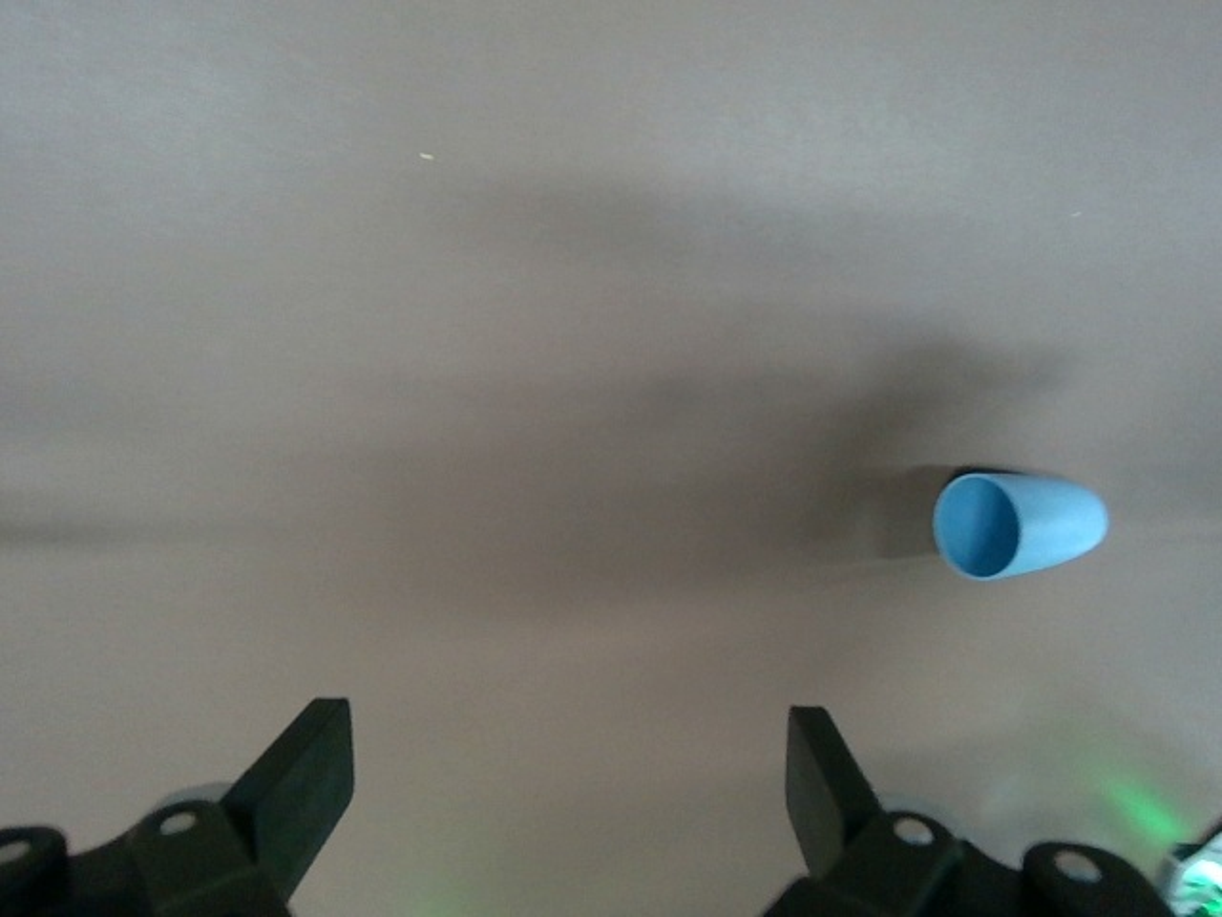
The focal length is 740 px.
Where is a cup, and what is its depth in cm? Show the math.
Location: (990, 543)
Edges: (934, 526), (1108, 526)
Size in pixels = 1108 − 934 = 174 px
Physical size ≈ 12.8 cm
Depth = focal length × physical size ÷ size in pixels = 740 × 12.8 ÷ 174 = 54.4 cm
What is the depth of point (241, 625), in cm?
45.1
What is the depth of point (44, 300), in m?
0.361
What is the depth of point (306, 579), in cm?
45.2
